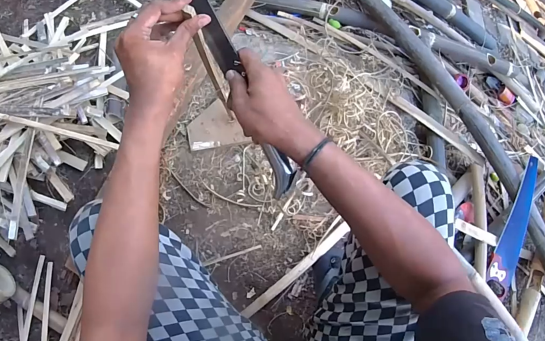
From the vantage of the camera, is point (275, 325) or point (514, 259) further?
point (514, 259)

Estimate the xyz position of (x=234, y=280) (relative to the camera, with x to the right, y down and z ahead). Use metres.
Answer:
(-0.082, 0.249, 0.726)

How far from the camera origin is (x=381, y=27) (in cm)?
98.3

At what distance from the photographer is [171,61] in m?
0.336

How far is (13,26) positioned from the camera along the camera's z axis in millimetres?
845

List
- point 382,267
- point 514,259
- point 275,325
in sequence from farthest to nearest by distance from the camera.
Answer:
point 514,259, point 275,325, point 382,267

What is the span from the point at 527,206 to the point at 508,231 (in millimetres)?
105

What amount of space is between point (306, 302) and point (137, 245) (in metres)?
0.515

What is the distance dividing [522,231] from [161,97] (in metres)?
1.051

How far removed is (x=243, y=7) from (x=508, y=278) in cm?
120.2

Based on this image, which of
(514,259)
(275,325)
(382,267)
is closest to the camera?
(382,267)

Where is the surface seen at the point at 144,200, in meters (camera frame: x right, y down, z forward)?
(-0.133, 0.032, 0.329)

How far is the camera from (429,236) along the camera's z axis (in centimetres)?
33.1

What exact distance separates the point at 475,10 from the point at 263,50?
1.149m

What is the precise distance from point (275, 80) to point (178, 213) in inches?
19.06

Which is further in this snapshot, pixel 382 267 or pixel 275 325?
pixel 275 325

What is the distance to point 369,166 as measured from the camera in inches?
31.94

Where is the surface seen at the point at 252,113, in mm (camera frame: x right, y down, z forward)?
(-21, -62, 362)

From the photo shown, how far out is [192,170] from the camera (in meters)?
0.783

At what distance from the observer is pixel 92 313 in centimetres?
28.6

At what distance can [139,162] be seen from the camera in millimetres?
326

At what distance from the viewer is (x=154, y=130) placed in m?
0.336
